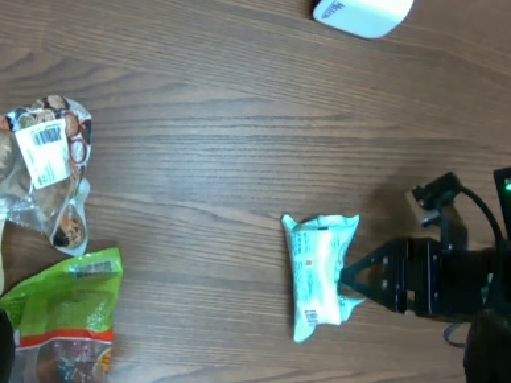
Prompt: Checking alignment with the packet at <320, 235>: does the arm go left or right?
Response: Right

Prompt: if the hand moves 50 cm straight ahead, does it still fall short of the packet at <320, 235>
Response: No

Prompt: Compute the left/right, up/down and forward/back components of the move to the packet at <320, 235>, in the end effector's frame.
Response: Right 9.2 cm, down 17.7 cm and forward 31.0 cm

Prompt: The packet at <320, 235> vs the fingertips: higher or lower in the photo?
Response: Higher

